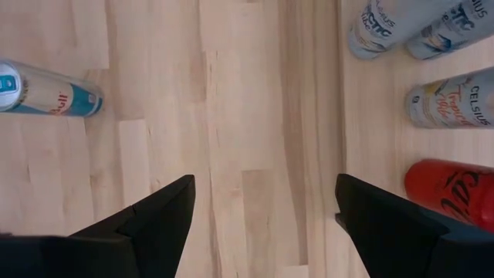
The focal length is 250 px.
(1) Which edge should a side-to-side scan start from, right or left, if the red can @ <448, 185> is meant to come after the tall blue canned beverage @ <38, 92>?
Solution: left
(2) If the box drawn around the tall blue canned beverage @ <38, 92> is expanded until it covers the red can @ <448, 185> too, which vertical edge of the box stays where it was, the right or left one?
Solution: left
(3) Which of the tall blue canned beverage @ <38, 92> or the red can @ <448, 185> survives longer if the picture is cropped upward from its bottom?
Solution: the tall blue canned beverage
